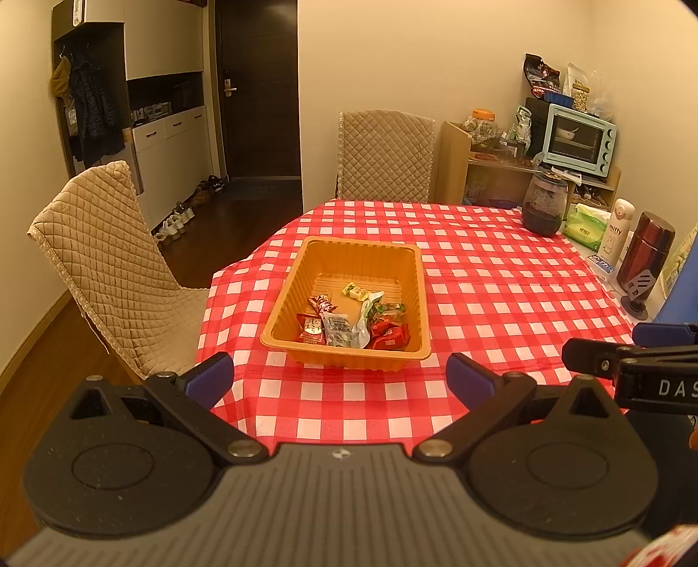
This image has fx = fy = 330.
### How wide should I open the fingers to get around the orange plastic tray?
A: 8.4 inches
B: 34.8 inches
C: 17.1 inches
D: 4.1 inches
A: 8.4 inches

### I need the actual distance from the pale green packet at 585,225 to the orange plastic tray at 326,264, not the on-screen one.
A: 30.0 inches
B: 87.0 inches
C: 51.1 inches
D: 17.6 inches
A: 30.0 inches

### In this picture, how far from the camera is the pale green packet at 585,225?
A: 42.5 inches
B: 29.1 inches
B: 29.1 inches

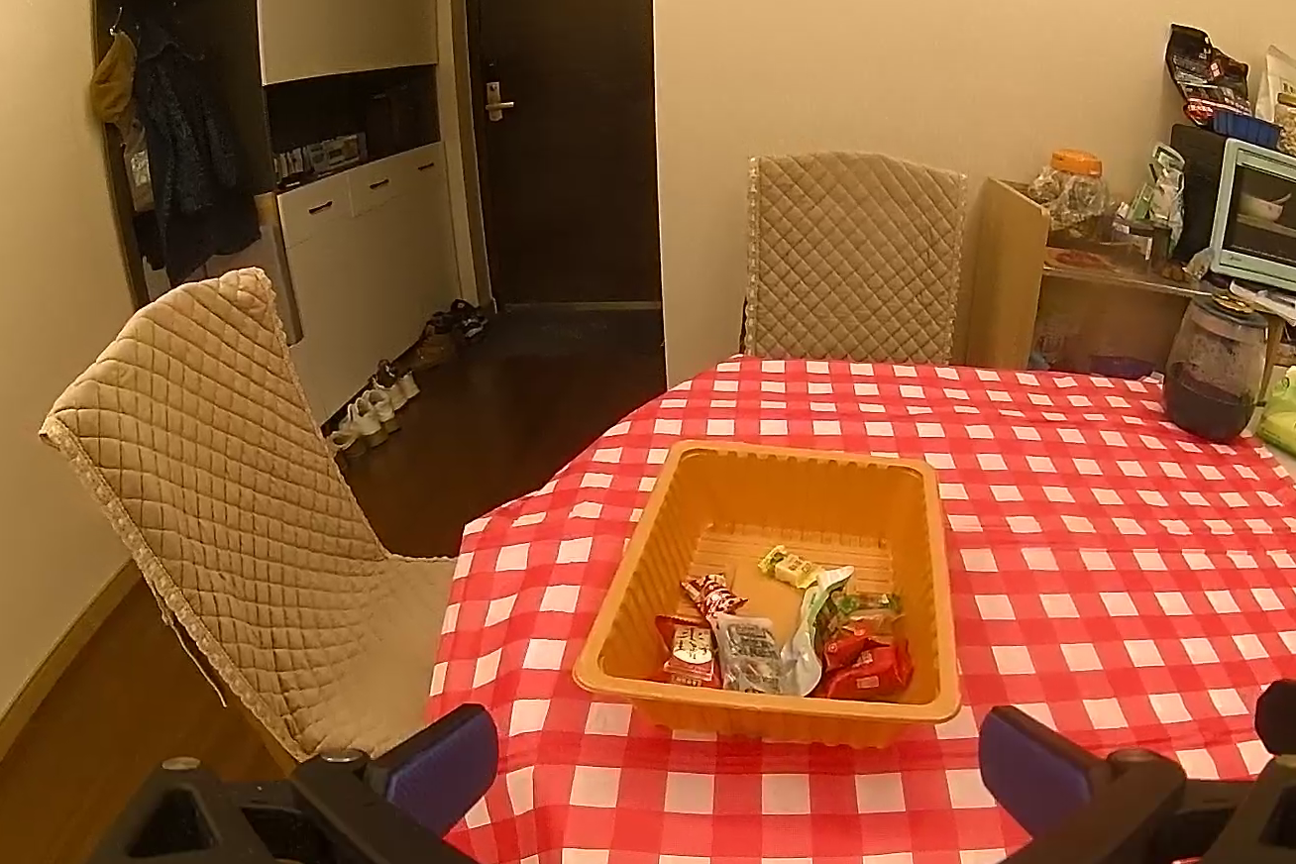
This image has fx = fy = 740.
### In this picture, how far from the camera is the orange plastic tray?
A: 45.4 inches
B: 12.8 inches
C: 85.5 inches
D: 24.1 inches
D: 24.1 inches

